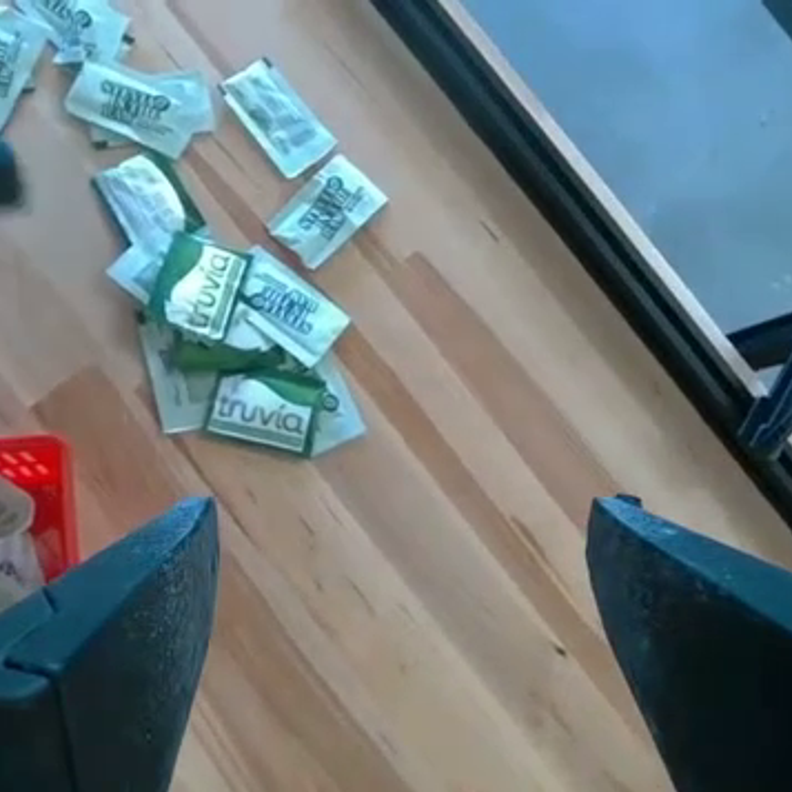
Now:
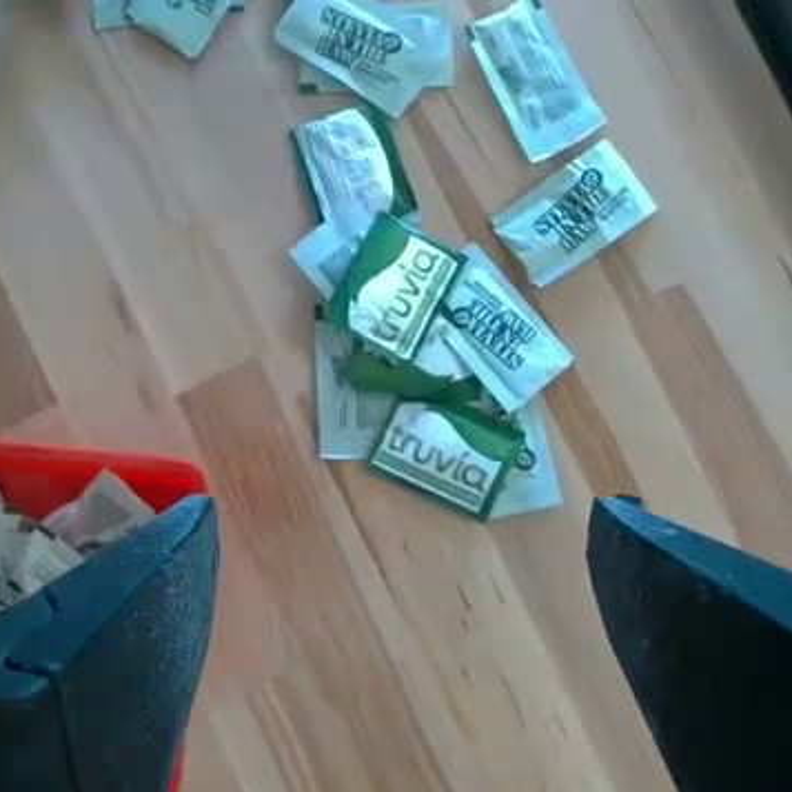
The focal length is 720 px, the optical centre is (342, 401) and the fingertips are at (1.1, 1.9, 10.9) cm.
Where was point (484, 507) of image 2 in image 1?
[306, 446]
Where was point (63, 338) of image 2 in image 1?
out of view
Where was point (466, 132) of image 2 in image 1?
[233, 162]
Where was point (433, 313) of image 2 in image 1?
[234, 301]
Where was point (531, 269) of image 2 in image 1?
[303, 256]
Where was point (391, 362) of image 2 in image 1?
[207, 345]
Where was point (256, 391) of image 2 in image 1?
[98, 391]
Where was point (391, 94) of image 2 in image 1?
[169, 141]
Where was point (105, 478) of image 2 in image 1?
out of view
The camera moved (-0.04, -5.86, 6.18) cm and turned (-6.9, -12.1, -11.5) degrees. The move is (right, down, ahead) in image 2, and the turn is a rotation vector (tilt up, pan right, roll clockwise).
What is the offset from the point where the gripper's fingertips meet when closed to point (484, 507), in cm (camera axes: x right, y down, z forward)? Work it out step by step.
Match in image 1: (306, 446)
Lens distortion: small
Corrected for the turn = (306, 446) rotated by (6.9, 12.1, 11.5) degrees = (459, 367)
Parallax in y = 367 - 507 = -140 px
Pixels from centre = 367 - 401 = -34 px
Depth = (focal length * move down - pixels from centre * move ahead) / parallax = (720 * (-5.86) - (-34) * 6.18) / (-140) = (-4219.2 - (-210.12)) / (-140) = -4009.08 / (-140) = 28.6 cm
Right of the camera = (x - centre x) * depth / focal length = (484 - 342) * 28.6 / 720 = 5.6 cm
Down from the camera = (y - centre y) * depth / focal length = (507 - 401) * 28.6 / 720 = 4.2 cm
Offset = (right, down, depth) - fingertips = (5.6, 4.2, 28.6) - (1.1, 1.9, 10.9) = (4.5, 2.3, 17.7) cm
Between the fingers? no
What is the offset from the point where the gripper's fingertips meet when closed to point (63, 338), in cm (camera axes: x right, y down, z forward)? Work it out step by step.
Match in image 1: out of view, so can't triangulate
Estimated depth: about 29.4 cm
Right of the camera = (x - centre x) * depth / focal length = (63 - 342) * 29.4 / 720 = -11.4 cm
Down from the camera = (y - centre y) * depth / focal length = (338 - 401) * 29.4 / 720 = -2.6 cm
Offset = (right, down, depth) - fingertips = (-11.4, -2.6, 29.4) - (1.1, 1.9, 10.9) = (-12.5, -4.5, 18.5) cm
Between the fingers? no
